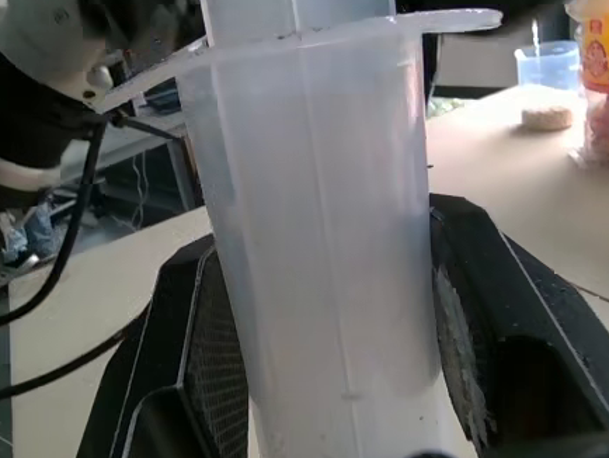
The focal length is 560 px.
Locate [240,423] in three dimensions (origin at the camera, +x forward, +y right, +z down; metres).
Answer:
(0.084, -0.010, 0.029)

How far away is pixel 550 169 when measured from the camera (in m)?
0.575

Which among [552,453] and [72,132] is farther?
[72,132]

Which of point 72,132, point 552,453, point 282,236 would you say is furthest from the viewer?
point 72,132

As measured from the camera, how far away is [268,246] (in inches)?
3.10

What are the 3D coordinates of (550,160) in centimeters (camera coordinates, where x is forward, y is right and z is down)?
(59.4, 26.0, -7.3)

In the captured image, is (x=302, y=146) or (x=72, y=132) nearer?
(x=302, y=146)

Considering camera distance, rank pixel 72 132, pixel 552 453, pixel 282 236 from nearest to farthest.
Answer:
1. pixel 552 453
2. pixel 282 236
3. pixel 72 132

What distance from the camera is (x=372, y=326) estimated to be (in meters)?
0.082

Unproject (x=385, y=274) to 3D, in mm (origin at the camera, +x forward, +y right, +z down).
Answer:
(79, 11, 6)

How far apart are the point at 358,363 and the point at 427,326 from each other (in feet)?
0.039

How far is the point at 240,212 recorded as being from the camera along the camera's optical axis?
7.9 centimetres

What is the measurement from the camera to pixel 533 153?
2.034 feet

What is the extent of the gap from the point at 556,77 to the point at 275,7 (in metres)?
0.674

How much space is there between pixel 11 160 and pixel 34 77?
1.61 inches

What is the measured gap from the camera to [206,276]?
0.277 feet

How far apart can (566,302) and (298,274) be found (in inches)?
1.33

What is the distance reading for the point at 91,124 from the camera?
0.795 ft

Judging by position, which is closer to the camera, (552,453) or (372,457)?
(552,453)

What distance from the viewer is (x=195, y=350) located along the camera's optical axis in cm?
7.0

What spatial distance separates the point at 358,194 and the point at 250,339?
0.030 m

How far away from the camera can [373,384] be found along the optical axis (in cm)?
8.5
